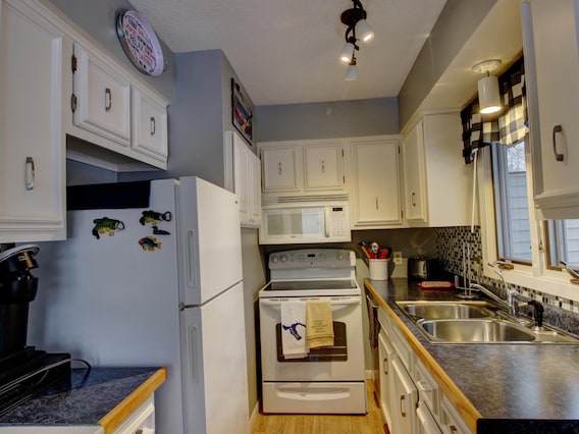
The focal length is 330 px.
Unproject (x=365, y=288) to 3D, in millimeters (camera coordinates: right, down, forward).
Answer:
(678, 637, 2888)

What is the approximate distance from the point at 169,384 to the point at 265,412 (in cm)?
149

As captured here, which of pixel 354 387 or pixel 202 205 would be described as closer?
pixel 202 205

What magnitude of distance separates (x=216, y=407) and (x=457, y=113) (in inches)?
87.9

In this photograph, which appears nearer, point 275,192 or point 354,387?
point 354,387

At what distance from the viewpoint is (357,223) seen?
9.33 ft

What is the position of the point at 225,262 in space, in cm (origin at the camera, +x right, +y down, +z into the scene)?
(-33, 23, 171)

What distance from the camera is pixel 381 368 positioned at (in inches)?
90.6

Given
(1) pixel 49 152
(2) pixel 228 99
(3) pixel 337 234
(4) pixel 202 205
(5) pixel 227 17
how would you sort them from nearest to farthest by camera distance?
(1) pixel 49 152 → (4) pixel 202 205 → (5) pixel 227 17 → (2) pixel 228 99 → (3) pixel 337 234

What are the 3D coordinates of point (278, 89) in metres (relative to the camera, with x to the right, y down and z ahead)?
(-0.08, -1.05, 2.69)

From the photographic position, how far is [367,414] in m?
2.45

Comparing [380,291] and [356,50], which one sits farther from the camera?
[380,291]

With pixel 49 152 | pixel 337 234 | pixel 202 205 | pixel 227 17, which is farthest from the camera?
pixel 337 234

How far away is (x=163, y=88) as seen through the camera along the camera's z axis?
1.96m

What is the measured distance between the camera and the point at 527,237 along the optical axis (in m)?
1.78

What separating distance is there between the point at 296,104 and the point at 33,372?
262 cm

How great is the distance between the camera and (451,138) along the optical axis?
218 cm

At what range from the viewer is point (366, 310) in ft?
9.84

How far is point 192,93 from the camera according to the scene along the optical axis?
2.06m

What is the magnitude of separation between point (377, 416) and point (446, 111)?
7.38ft

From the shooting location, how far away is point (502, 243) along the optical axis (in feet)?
6.45

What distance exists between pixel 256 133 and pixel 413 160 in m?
1.41

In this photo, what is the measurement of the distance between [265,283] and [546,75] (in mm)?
2533
